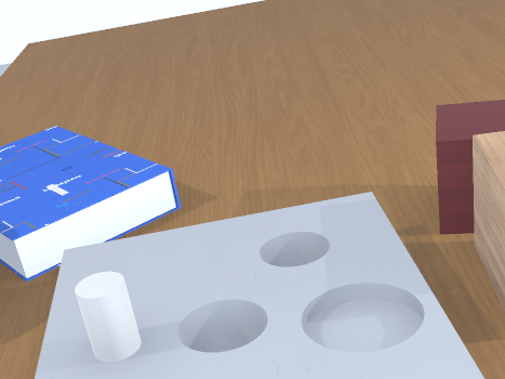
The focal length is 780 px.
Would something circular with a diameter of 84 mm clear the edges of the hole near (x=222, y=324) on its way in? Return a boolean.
False
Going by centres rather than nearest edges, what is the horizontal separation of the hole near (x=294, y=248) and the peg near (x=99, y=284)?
107 mm
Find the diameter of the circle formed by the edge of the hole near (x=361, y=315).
52 mm
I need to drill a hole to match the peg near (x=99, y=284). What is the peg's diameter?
21 mm
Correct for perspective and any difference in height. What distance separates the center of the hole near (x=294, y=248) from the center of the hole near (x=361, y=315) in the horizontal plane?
72 mm
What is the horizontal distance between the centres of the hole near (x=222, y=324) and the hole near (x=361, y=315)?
61 mm
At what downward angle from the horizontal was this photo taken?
24°
